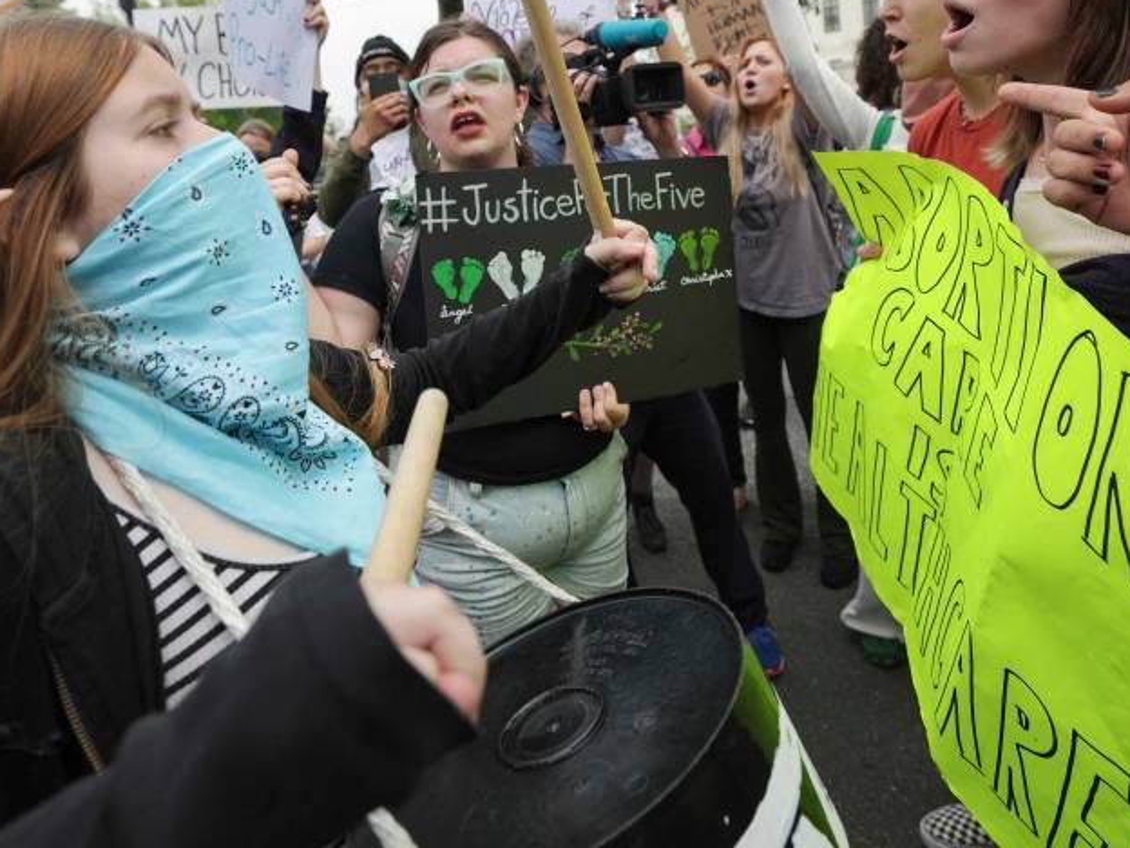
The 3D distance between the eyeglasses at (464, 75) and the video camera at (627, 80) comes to 0.3 metres.
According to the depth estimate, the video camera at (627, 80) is 1.7 metres from the camera.
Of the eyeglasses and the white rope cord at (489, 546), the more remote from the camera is the eyeglasses.
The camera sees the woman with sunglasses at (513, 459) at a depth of 1.4 metres.
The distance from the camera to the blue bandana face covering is 0.8 metres.
